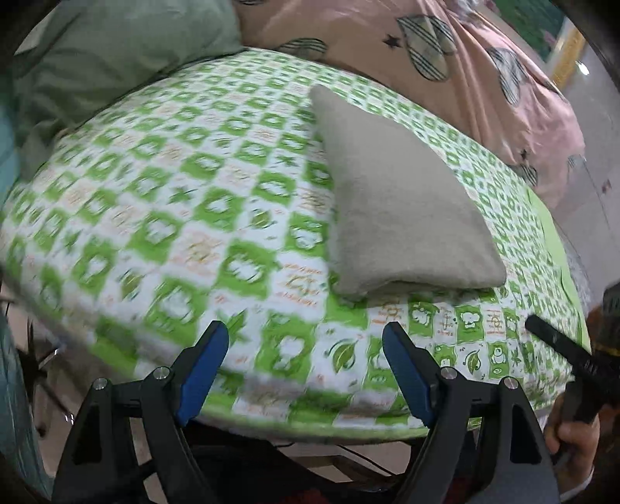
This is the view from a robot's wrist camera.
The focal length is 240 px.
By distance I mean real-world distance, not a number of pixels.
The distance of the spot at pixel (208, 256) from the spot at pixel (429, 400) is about 16.3 cm.
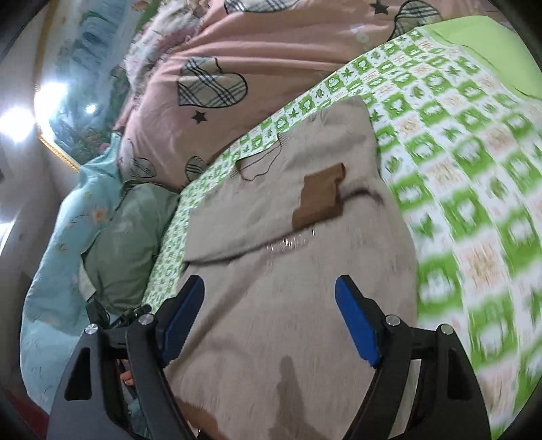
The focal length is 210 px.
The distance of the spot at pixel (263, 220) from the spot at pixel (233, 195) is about 18.4 cm.
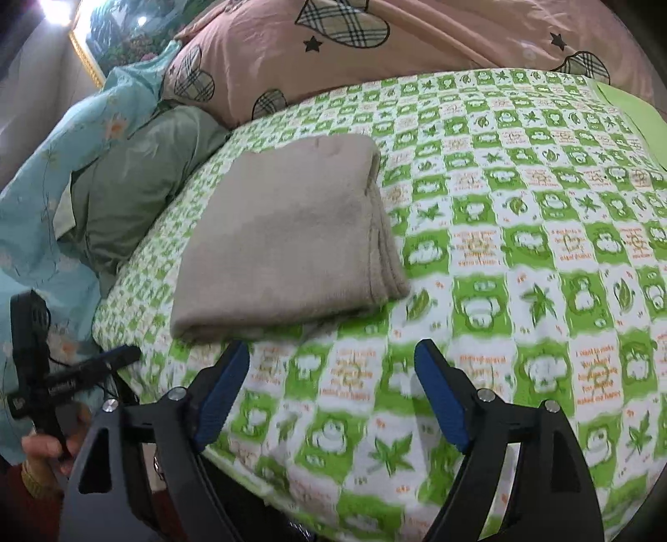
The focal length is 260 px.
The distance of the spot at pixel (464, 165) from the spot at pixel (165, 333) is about 40.6 cm.
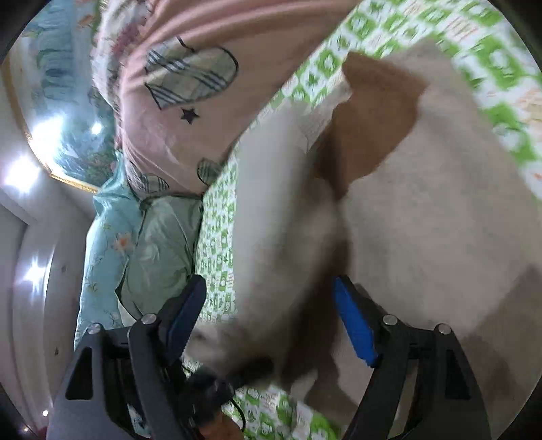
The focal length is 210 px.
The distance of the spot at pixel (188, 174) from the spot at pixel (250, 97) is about 33.7 cm.
